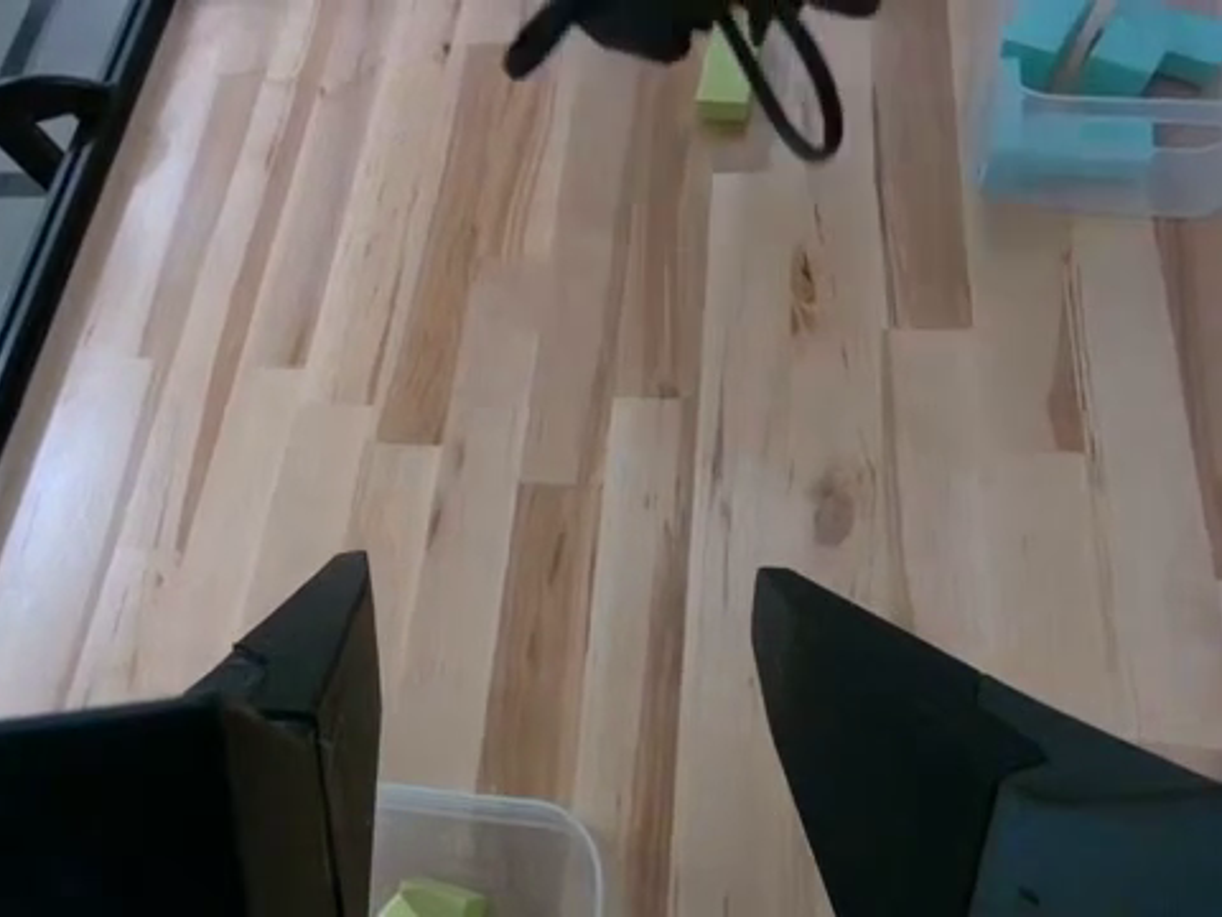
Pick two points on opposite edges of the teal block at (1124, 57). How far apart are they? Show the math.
Actual size ~ 3.1 cm
Edge pixels: (1096, 41), (1151, 72)
Size in pixels = sqrt((1151 - 1096)**2 + (72 - 41)**2) = 63 px
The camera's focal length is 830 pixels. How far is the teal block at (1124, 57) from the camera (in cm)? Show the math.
Depth = focal length * actual size / size in pixels = 830 * 3.1 / 63 = 40.8 cm
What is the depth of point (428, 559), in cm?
41.7
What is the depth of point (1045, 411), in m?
0.39
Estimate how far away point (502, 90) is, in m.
0.53
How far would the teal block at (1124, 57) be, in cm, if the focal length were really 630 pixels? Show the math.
Depth = focal length * actual size / size in pixels = 630 * 3.1 / 63 = 31.0 cm
